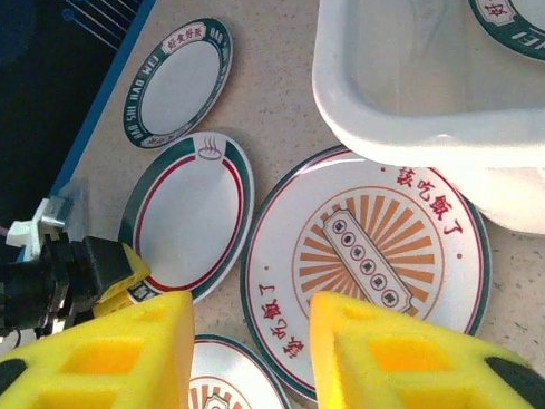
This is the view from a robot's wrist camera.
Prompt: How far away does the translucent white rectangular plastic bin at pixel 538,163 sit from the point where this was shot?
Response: 114 mm

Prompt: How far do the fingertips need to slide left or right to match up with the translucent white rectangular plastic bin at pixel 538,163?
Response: 76 mm right

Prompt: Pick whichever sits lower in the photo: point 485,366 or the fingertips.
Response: point 485,366

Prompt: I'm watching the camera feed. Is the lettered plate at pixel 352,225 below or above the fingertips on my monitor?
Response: above

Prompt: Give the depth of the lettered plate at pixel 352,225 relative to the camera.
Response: 322 mm

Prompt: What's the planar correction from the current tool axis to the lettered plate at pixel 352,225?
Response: 77 mm right / 119 mm down

